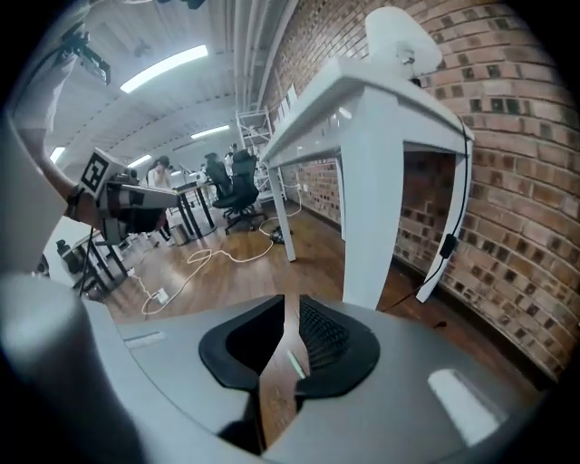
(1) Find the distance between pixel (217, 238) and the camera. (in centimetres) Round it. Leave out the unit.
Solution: 174
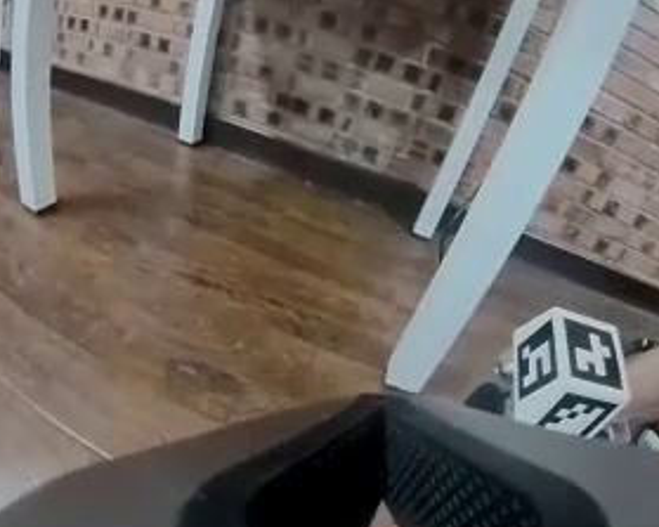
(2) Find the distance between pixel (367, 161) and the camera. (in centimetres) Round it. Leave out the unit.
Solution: 95
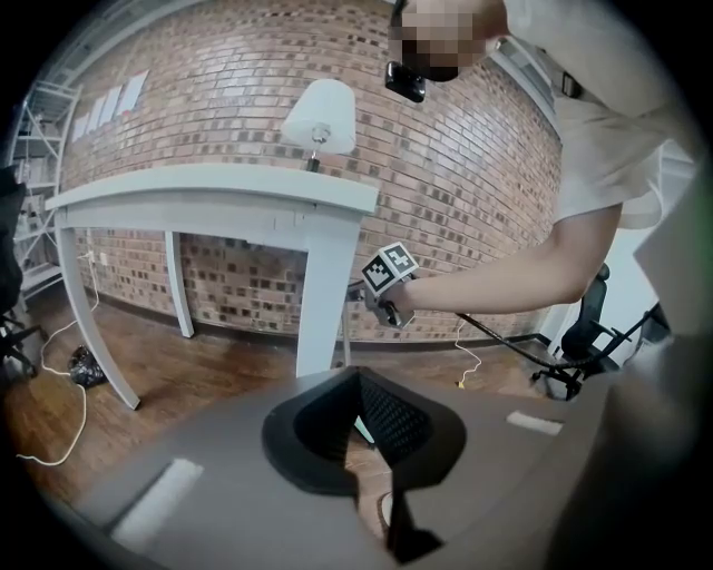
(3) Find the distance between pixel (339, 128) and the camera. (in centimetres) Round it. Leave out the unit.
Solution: 37
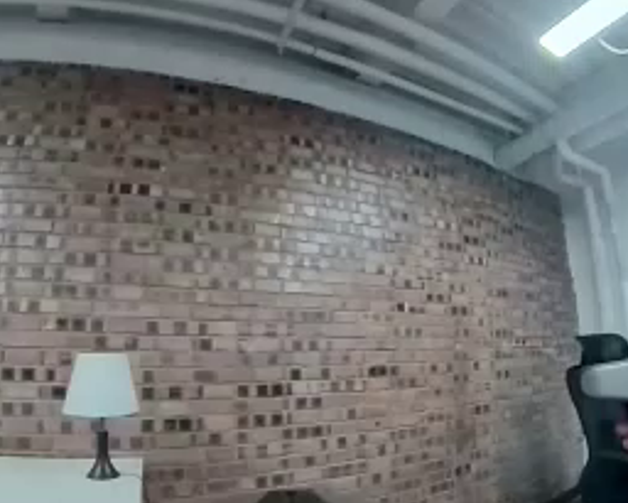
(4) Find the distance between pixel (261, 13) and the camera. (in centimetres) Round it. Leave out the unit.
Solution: 155
